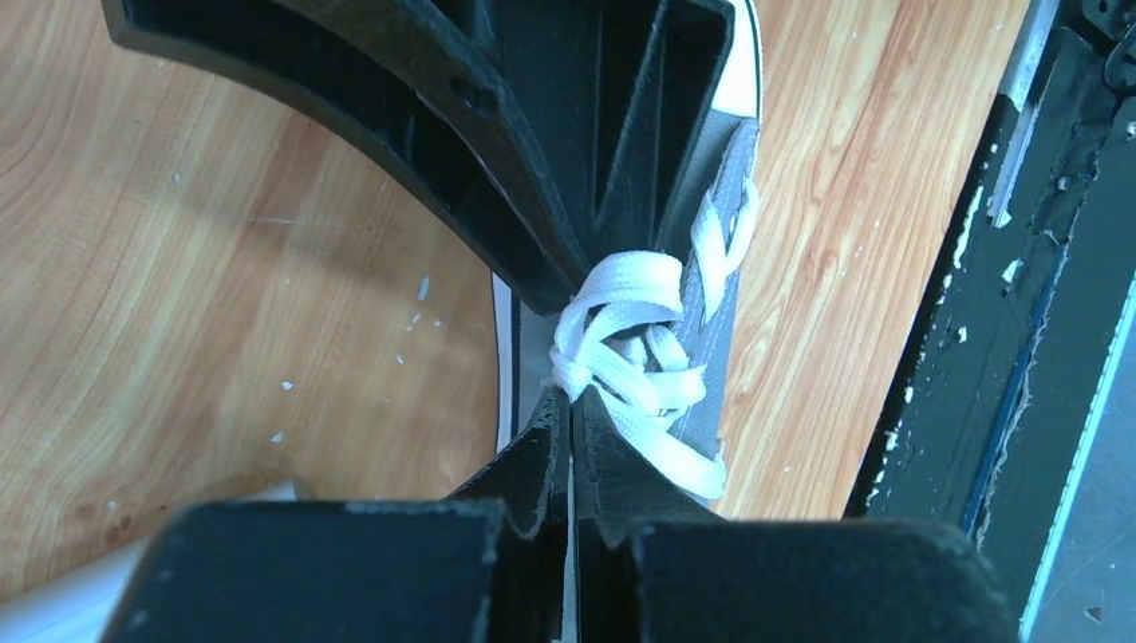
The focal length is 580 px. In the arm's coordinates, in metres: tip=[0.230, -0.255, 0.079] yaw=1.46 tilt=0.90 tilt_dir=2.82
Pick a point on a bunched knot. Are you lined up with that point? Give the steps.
Bunched knot: at (630, 351)
Where the gripper would land, going straight down: (524, 370)
Offset right in the image ~ 0.016 m
Offset up in the image ~ 0.012 m
Image right, in the arm's axes = (cos(yaw), sin(yaw)) = (cos(1.46), sin(1.46)) = (0.111, 0.994)
Image up, in the arm's axes = (-sin(yaw), cos(yaw)) = (-0.994, 0.111)
Move = offset right * image right + offset up * image up = 0.016 * (0.111, 0.994) + 0.012 * (-0.994, 0.111) = (-0.010, 0.017) m
Goal = tip + move = (0.230, -0.255) + (-0.010, 0.017) = (0.220, -0.238) m
Length of the move = sqrt((-0.010)**2 + 0.017**2) = 0.01972 m
Lined up (within 0.02 m)? 0.01972 < 0.02, so yes
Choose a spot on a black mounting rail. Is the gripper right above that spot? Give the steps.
Black mounting rail: at (1018, 269)
Where the gripper would land, going straight down: (524, 370)
Offset right in the image ~ 0.253 m
Offset up in the image ~ 0.048 m
Image right, in the arm's axes = (cos(yaw), sin(yaw)) = (cos(1.46), sin(1.46)) = (0.111, 0.994)
Image up, in the arm's axes = (-sin(yaw), cos(yaw)) = (-0.994, 0.111)
Move = offset right * image right + offset up * image up = 0.253 * (0.111, 0.994) + 0.048 * (-0.994, 0.111) = (-0.020, 0.257) m
Goal = tip + move = (0.230, -0.255) + (-0.020, 0.257) = (0.210, 0.002) m
Length of the move = sqrt((-0.020)**2 + 0.257**2) = 0.258 m
Lined up (within 0.02 m)? 0.258 >= 0.02, so no
